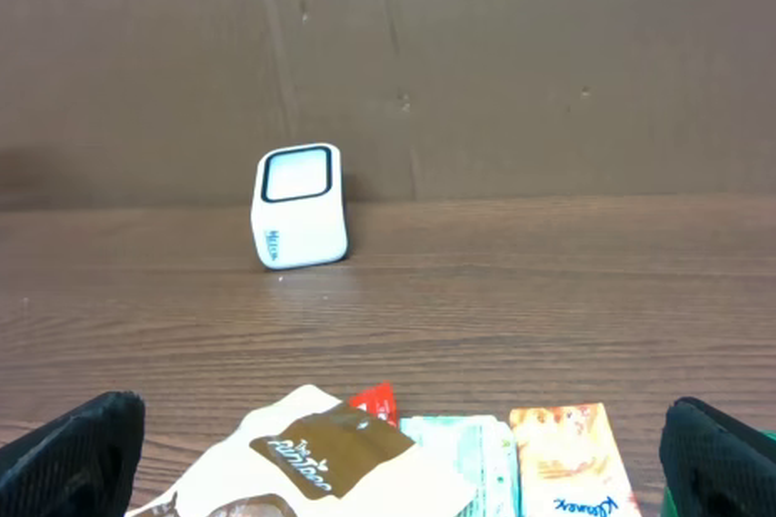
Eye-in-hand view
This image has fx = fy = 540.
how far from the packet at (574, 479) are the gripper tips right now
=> Approx. 20.2 centimetres
